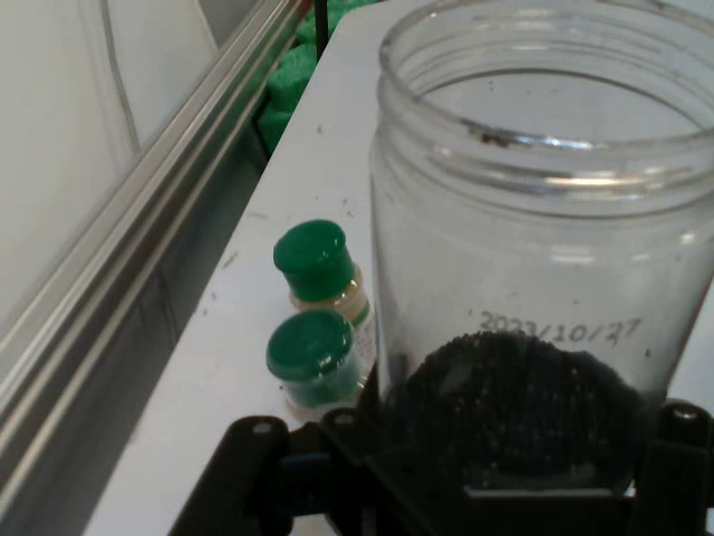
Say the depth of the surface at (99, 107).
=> 716 mm.
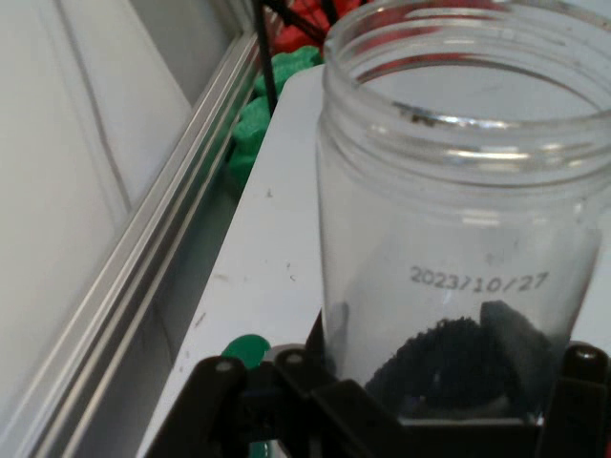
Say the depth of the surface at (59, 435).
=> 554 mm.
